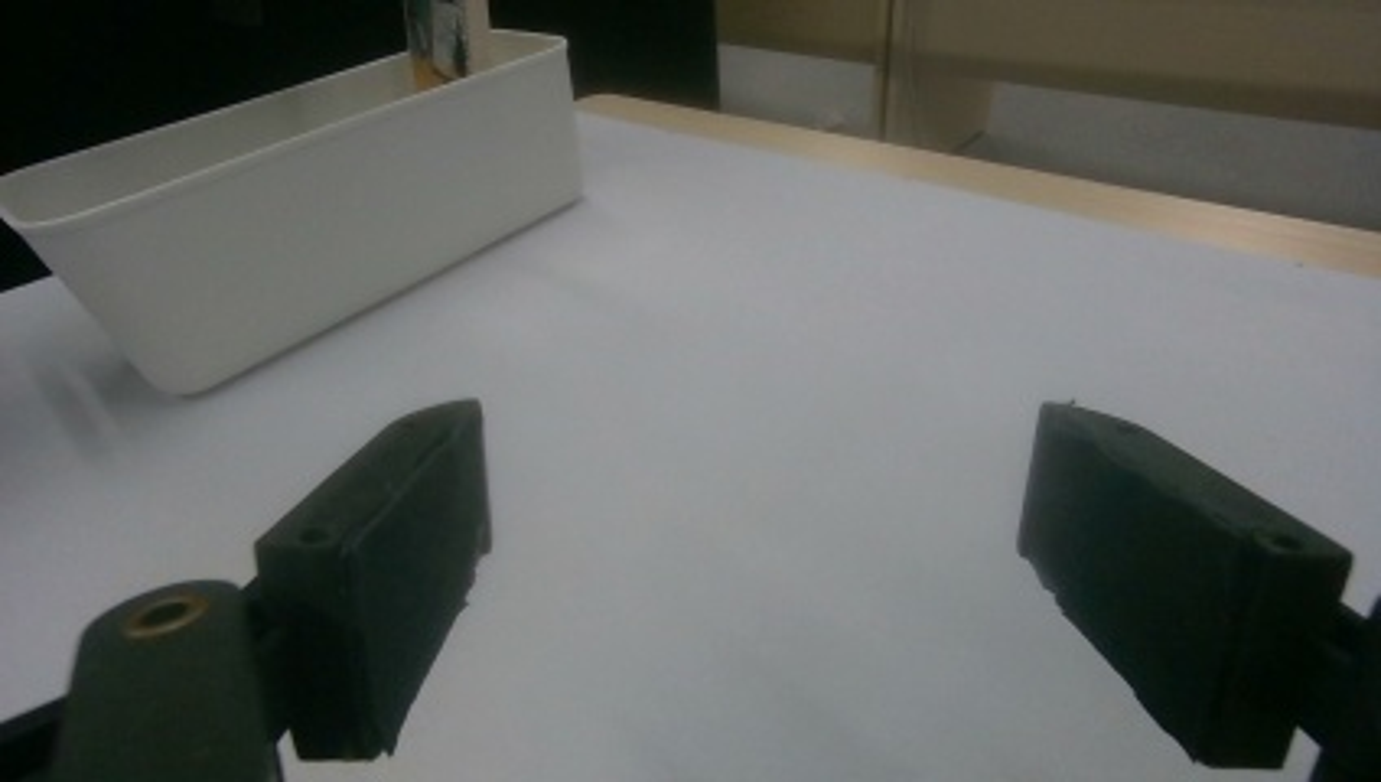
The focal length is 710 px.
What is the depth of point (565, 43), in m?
0.405
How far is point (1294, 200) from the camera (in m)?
1.714
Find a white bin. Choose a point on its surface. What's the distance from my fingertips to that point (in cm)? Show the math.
Where the fingertips would meet: at (745, 432), depth ≈ 11.2 cm
White bin: at (232, 226), depth ≈ 31.2 cm
Forward = object depth - fingertip depth = 31.2 - 11.2 = 20.0 cm
Right of the fingertips ≈ -21.1 cm
Down from the fingertips ≈ -7.9 cm
Distance = √(forward² + right² + down²) = √(20.0² + (-21.1)² + (-7.9)²) = 30.1 cm
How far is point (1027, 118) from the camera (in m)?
2.273
